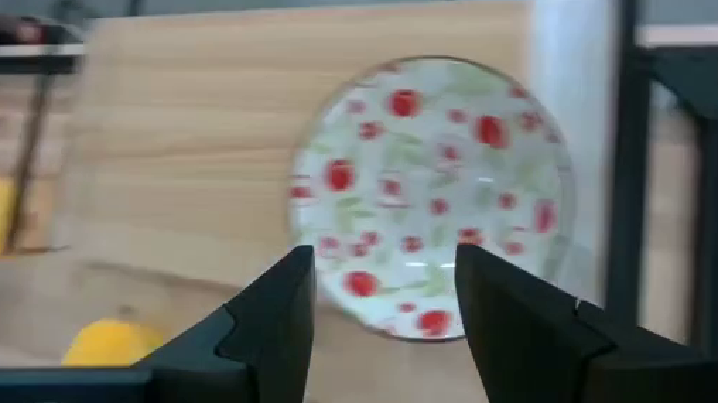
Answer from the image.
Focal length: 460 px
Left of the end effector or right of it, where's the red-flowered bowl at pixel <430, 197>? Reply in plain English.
To reach the red-flowered bowl at pixel <430, 197>, the hand has to go right.
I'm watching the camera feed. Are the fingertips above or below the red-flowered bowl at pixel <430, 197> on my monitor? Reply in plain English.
The fingertips appear below the red-flowered bowl at pixel <430, 197> in the camera image.
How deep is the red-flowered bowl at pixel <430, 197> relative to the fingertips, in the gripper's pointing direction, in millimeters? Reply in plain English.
Ignoring sideways offset, the red-flowered bowl at pixel <430, 197> is ahead of the fingertips along the approach axis by 115 millimeters.
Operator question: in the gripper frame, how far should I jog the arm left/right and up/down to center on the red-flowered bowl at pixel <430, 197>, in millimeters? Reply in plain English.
In the gripper's frame, pointing the fingers straight at the red-flowered bowl at pixel <430, 197> calls for a shift of 26 millimeters to the right and 25 millimeters down.
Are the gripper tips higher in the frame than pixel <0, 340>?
Yes.
